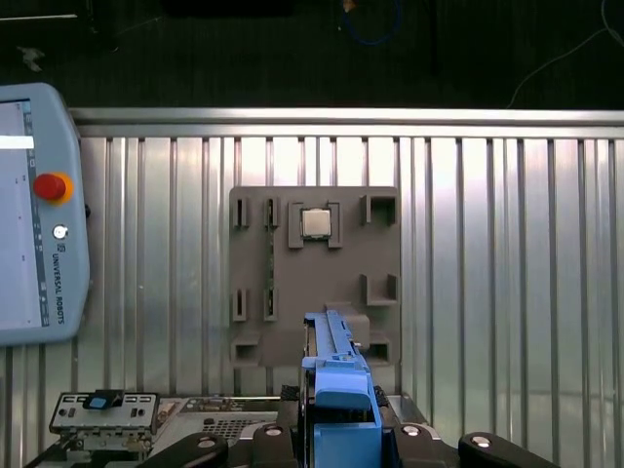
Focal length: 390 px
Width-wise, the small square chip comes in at 3.2 cm.
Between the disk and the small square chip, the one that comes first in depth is the disk.
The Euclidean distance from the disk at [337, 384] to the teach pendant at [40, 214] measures 44.7 cm.
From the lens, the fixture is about 46.5 cm away.
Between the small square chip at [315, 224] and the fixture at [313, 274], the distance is 6.0 cm.
